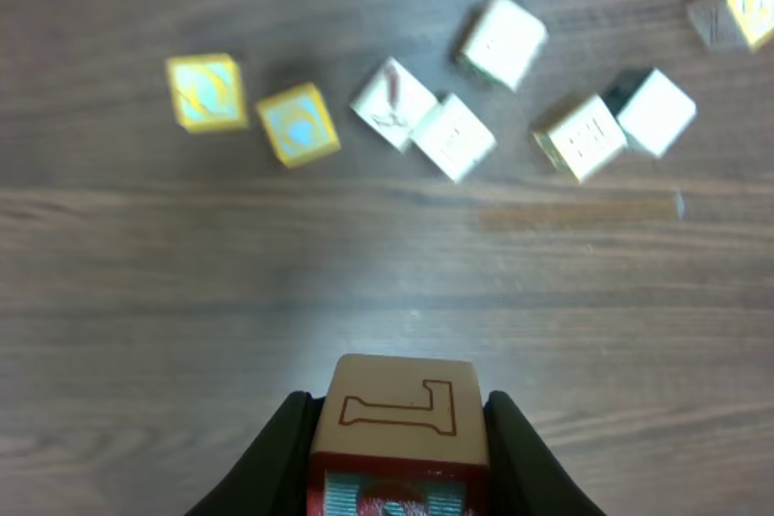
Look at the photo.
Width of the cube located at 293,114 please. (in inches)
approximately 1.2 in

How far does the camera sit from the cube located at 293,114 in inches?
approximately 8.9 in

